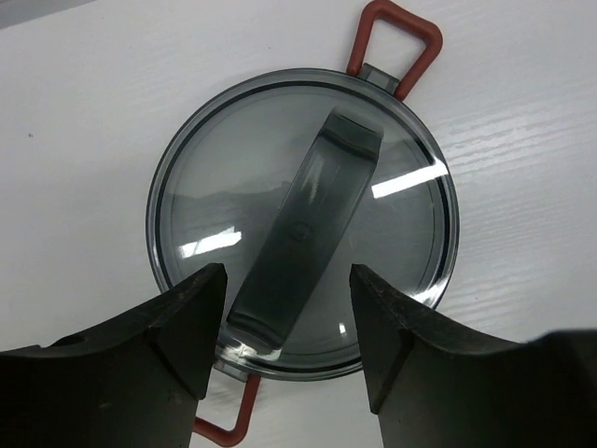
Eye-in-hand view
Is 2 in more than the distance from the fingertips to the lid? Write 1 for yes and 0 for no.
1

